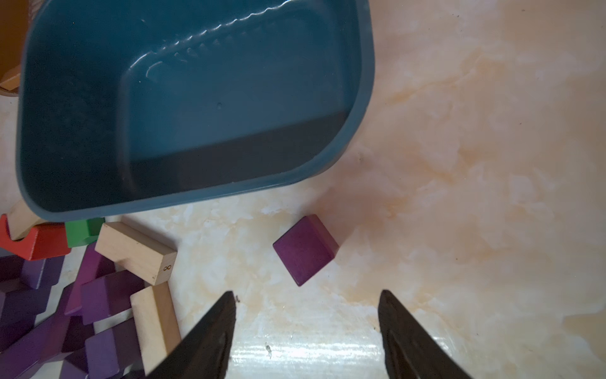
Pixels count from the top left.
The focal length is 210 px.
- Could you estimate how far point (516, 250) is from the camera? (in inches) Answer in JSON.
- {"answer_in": 5.0}
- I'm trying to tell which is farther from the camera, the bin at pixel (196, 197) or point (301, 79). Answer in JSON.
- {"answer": "point (301, 79)"}
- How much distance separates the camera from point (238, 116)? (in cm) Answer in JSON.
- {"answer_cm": 18.1}
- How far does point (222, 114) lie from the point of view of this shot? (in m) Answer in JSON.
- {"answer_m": 0.185}
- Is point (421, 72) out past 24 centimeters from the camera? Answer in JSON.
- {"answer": false}
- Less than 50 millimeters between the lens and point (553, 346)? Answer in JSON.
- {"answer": false}
